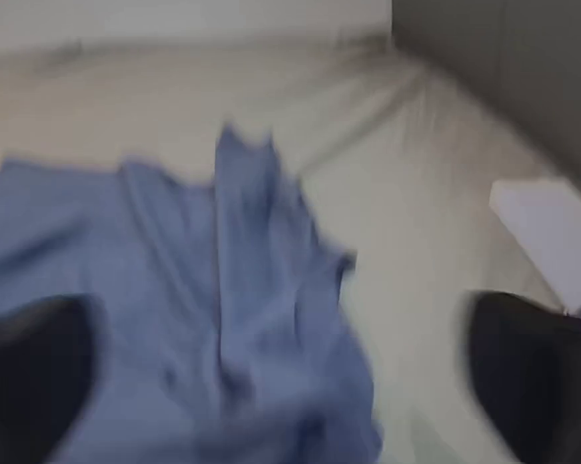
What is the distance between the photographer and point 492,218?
17.99 inches

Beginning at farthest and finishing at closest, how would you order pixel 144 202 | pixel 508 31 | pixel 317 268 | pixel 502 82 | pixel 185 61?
pixel 185 61
pixel 502 82
pixel 508 31
pixel 144 202
pixel 317 268

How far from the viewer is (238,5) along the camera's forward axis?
1.172 m

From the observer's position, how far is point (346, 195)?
1.666 ft

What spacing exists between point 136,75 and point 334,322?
88.3 cm

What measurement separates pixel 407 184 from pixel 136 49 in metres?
1.100

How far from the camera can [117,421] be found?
0.733ft

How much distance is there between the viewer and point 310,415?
0.270m

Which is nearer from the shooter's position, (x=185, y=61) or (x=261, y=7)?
(x=185, y=61)

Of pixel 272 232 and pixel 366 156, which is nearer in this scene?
pixel 272 232

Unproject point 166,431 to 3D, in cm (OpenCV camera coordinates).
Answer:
(-7.7, 13.5, 22.3)

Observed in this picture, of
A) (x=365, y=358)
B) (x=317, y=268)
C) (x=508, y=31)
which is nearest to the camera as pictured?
(x=365, y=358)

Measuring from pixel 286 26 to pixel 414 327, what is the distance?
1233mm

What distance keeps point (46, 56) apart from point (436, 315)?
1455 millimetres

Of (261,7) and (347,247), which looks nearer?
(347,247)

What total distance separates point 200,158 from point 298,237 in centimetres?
24.5

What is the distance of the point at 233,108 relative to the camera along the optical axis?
0.734m

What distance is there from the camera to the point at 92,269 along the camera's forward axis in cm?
38.9

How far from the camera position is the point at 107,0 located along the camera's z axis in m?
1.111

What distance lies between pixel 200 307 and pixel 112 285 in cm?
10.1

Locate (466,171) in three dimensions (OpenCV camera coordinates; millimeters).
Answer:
(273, -82, 544)

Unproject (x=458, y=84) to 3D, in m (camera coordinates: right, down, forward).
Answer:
(0.409, -0.335, 0.801)

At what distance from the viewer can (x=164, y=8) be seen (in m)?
1.154
